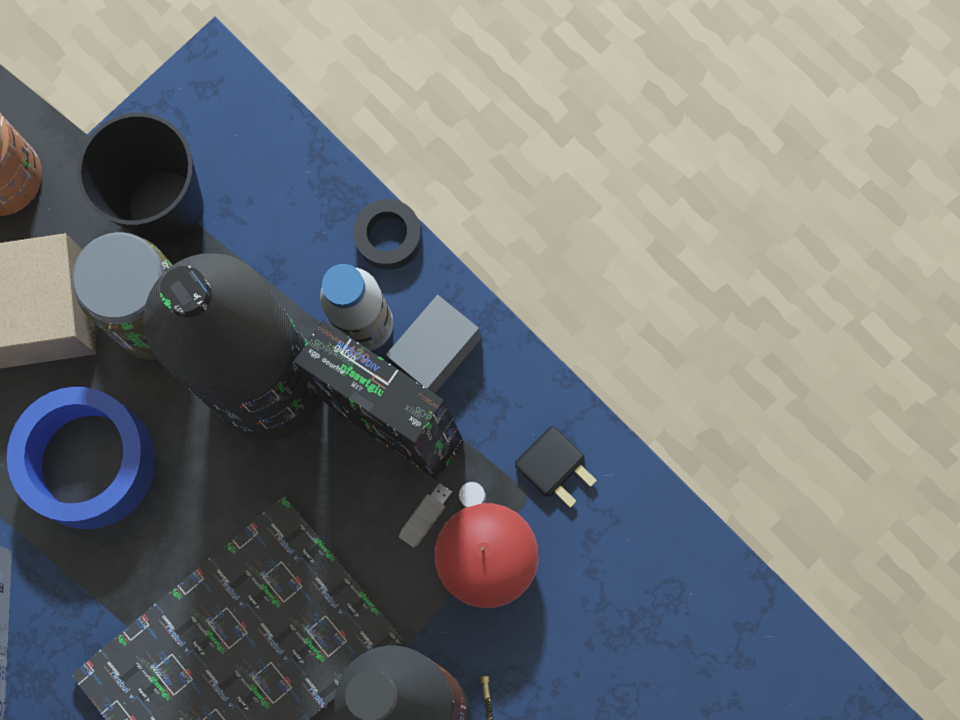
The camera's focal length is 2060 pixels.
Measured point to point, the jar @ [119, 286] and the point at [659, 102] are 1.09 meters apart.
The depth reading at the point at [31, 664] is 1.57 meters.
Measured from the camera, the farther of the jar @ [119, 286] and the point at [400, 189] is the point at [400, 189].
